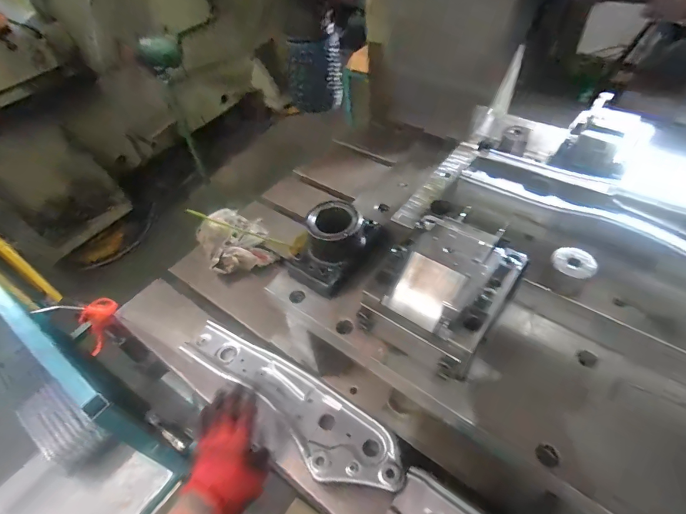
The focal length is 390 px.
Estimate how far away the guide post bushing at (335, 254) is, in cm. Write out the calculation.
Endpoints: (355, 207), (300, 283)
True size ~ 12.3 cm
Size in the image = sqrt((355 - 300)**2 + (283 - 207)**2) = 94 px
Depth = focal length * true size / size in the image = 390 * 12.3 / 94 = 51.0 cm
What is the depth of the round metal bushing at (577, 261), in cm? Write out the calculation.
Endpoints: (552, 252), (596, 272)
True size ~ 5.1 cm
Size in the image = sqrt((596 - 552)**2 + (272 - 252)**2) = 48 px
Depth = focal length * true size / size in the image = 390 * 5.1 / 48 = 41.4 cm
